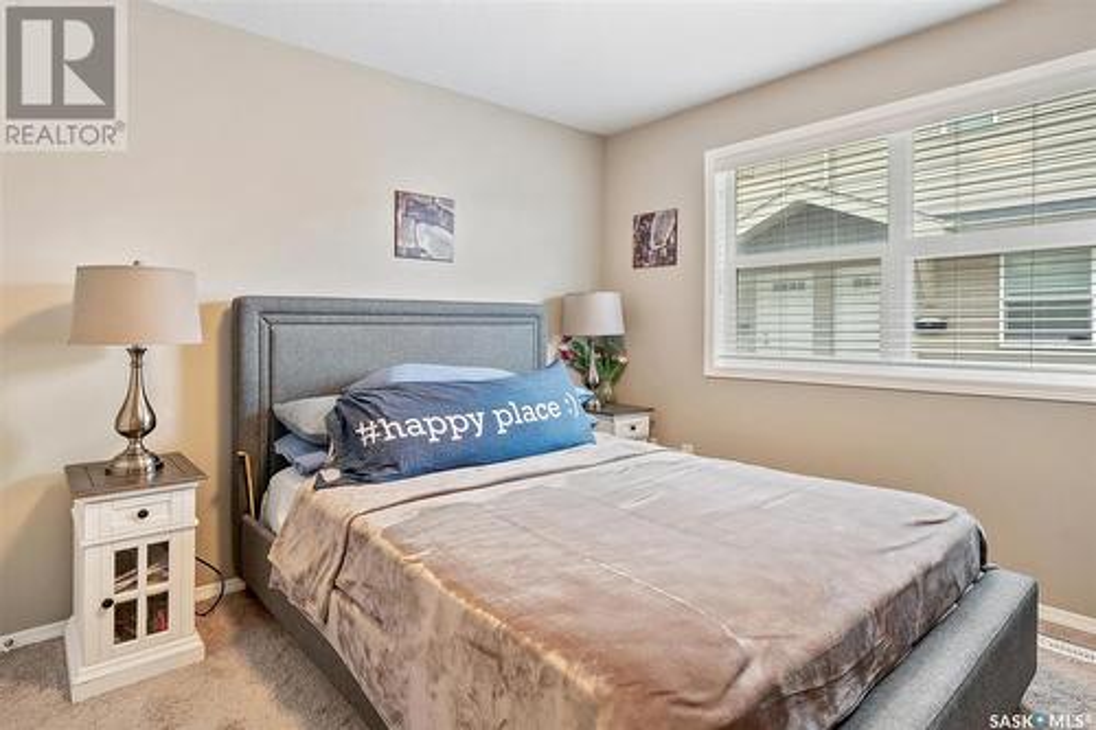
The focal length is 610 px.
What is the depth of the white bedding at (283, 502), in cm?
227.7
